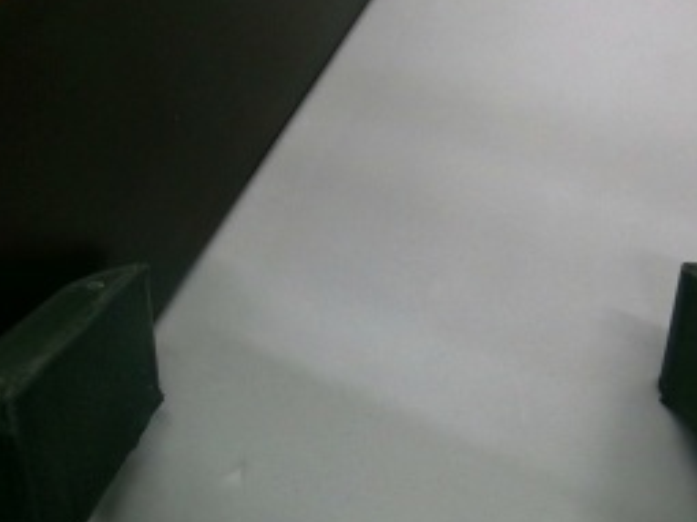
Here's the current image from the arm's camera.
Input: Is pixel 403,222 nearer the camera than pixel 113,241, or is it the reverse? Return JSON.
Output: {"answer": "pixel 113,241"}
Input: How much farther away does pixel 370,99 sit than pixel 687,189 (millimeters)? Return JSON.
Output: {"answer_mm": 25}
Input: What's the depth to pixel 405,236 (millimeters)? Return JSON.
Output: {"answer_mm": 143}
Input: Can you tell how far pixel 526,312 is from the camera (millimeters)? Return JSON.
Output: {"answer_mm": 130}
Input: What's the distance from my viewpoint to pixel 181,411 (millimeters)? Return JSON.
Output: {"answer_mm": 128}
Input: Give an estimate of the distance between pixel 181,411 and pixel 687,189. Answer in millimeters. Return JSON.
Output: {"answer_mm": 127}
